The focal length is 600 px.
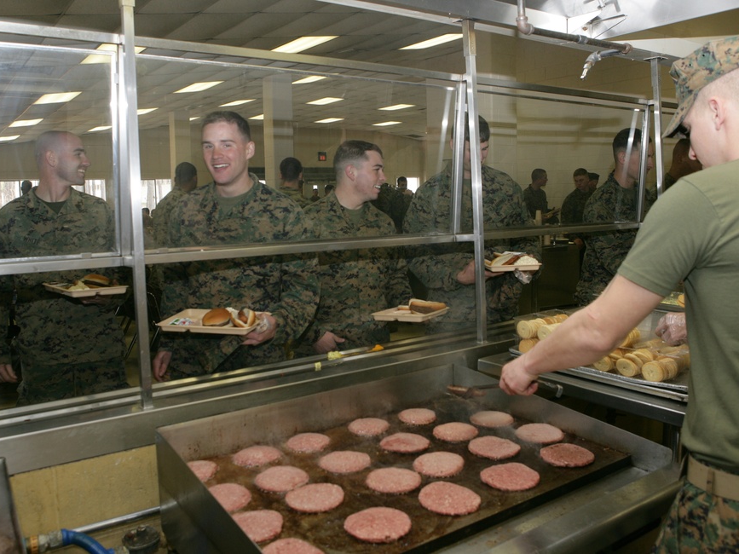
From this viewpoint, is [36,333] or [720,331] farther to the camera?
[36,333]

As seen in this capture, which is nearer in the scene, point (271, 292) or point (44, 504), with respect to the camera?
point (44, 504)

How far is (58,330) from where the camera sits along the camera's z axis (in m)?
2.87

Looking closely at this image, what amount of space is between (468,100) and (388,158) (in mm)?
415

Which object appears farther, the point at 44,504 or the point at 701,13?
the point at 701,13

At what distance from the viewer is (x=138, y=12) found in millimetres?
5338

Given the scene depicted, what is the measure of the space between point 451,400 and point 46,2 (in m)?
4.86

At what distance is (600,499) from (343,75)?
59.1 inches

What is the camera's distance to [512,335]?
234 centimetres

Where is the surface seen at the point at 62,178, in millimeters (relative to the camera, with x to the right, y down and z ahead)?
(-846, -272, 1695)

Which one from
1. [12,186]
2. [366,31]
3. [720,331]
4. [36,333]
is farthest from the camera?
[366,31]

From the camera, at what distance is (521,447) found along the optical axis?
1608 millimetres

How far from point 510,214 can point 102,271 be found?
1934 mm

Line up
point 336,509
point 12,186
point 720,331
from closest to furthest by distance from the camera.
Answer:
point 720,331 < point 336,509 < point 12,186

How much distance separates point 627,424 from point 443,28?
17.4 ft

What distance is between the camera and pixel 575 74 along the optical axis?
260 inches

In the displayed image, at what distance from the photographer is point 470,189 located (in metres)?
2.63

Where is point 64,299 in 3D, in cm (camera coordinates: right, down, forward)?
(-142, 10, 285)

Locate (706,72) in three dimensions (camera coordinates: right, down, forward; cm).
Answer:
(65, -39, 115)

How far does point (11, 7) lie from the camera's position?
4.95 m

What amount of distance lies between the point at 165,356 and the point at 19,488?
1122mm

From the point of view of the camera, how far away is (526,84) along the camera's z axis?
2.45 meters

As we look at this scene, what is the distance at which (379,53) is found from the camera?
772cm
